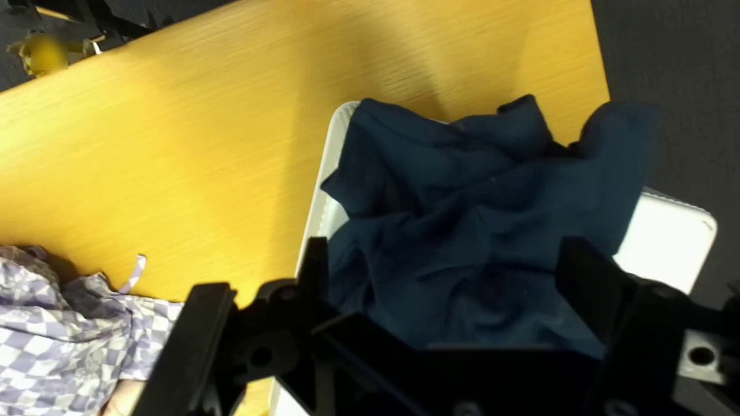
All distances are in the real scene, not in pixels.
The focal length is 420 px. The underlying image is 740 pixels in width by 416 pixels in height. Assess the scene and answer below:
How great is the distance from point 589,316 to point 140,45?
41.5 centimetres

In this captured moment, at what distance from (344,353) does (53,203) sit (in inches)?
17.84

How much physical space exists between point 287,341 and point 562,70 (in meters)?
0.409

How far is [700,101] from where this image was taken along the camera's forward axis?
116.6 cm

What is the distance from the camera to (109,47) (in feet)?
1.251

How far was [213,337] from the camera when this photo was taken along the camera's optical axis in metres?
0.091

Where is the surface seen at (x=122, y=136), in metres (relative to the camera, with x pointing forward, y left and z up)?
(0.405, 0.235, 0.068)

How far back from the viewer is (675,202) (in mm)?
293

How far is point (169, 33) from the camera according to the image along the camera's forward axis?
383 millimetres

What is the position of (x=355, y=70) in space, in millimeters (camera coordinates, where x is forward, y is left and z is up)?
(399, 12, 130)

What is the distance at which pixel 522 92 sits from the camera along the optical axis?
415 mm

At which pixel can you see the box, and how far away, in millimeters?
[665,242], 297 millimeters

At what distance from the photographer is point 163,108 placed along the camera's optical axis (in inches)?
15.73

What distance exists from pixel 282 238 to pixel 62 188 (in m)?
0.218

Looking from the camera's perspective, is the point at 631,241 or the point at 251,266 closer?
the point at 631,241

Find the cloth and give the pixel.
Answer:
(474,208)

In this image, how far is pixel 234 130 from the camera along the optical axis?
40.8 centimetres

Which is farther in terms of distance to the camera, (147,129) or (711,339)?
(147,129)

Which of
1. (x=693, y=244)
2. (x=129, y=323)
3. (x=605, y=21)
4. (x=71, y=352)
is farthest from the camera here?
(x=605, y=21)
